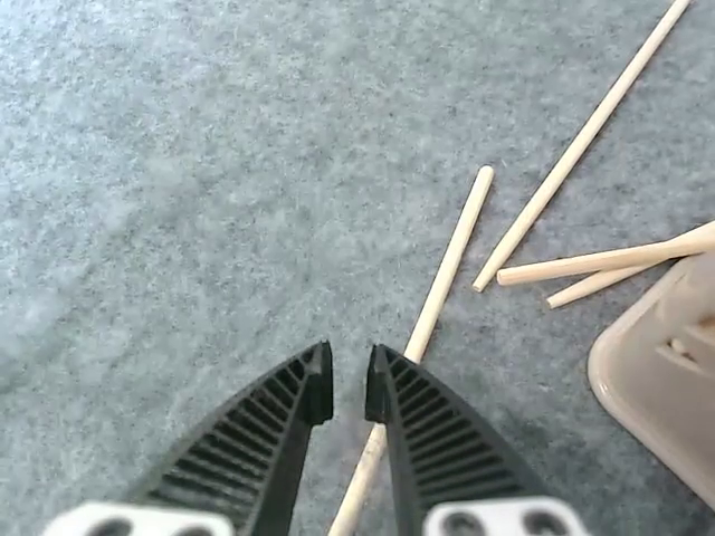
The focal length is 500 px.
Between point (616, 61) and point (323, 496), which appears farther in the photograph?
point (616, 61)

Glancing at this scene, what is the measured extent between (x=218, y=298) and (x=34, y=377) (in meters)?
0.072

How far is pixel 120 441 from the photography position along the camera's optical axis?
6.81 inches

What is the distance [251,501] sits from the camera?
81 mm

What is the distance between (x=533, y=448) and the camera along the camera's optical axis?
160 millimetres

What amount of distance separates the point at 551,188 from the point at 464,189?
35 millimetres

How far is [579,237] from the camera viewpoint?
0.645ft

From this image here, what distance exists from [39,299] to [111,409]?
2.32 inches

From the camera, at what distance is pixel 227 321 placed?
189 mm

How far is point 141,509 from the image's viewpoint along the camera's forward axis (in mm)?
75

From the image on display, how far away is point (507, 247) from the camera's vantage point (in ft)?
0.626

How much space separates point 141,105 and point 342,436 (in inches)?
7.28

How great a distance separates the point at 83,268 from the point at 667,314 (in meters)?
0.206

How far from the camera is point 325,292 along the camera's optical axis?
7.49 inches

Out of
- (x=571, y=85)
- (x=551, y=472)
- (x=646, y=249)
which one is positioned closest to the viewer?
(x=551, y=472)

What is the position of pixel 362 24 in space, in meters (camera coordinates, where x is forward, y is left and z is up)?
(0.263, 0.003, 0.127)

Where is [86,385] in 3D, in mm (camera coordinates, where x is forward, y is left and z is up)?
(183, 102, -42)

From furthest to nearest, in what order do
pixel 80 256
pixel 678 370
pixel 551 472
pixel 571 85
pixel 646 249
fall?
1. pixel 571 85
2. pixel 80 256
3. pixel 646 249
4. pixel 551 472
5. pixel 678 370

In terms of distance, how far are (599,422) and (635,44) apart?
187 millimetres

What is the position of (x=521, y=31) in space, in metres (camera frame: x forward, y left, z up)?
(0.253, -0.076, 0.119)

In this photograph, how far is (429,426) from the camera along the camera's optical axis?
0.333ft

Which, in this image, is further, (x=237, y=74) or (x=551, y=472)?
(x=237, y=74)

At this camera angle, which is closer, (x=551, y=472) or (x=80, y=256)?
(x=551, y=472)
